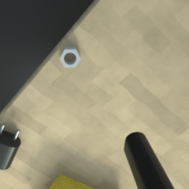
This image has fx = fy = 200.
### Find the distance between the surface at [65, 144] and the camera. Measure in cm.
roughly 26.5 cm

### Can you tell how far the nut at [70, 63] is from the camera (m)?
roughly 0.212 m

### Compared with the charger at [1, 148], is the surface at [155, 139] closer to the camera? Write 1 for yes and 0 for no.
0

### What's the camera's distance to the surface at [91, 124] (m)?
roughly 0.256 m

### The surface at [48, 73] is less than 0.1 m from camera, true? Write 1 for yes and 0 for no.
0

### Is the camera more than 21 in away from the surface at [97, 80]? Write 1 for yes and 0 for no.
0

